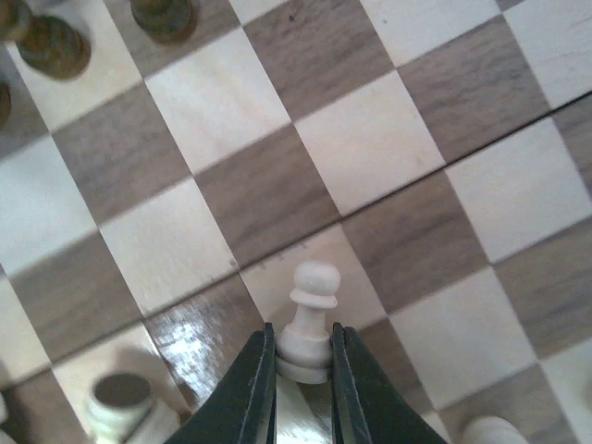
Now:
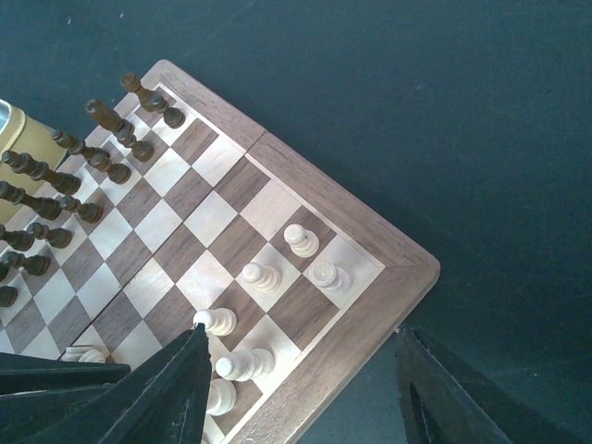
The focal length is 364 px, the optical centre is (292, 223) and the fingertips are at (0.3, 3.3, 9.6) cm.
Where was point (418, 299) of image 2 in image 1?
out of view
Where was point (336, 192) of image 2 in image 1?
out of view
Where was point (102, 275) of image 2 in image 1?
[180, 212]
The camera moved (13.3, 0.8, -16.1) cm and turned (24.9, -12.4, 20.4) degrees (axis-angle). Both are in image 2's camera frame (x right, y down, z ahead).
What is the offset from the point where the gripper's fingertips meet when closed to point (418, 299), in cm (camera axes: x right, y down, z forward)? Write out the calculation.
Same point in image 1: out of view, so can't triangulate
Estimated depth ≈ 19.0 cm
Right of the camera = (x - centre x) × depth / focal length = (418 - 292) × 19.0 / 364 = 6.6 cm
Down from the camera = (y - centre y) × depth / focal length = (299 - 223) × 19.0 / 364 = 4.0 cm
Offset = (right, down, depth) - fingertips = (6.6, 4.0, 19.0) - (0.3, 3.3, 9.6) = (6.3, 0.7, 9.4) cm
Between the fingers? no
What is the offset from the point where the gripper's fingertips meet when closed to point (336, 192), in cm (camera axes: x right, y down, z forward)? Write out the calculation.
Same point in image 1: out of view, so can't triangulate
Estimated depth ≈ 21.7 cm
Right of the camera = (x - centre x) × depth / focal length = (336 - 292) × 21.7 / 364 = 2.6 cm
Down from the camera = (y - centre y) × depth / focal length = (192 - 223) × 21.7 / 364 = -1.8 cm
Offset = (right, down, depth) - fingertips = (2.6, -1.8, 21.7) - (0.3, 3.3, 9.6) = (2.3, -5.1, 12.1) cm
Between the fingers? no
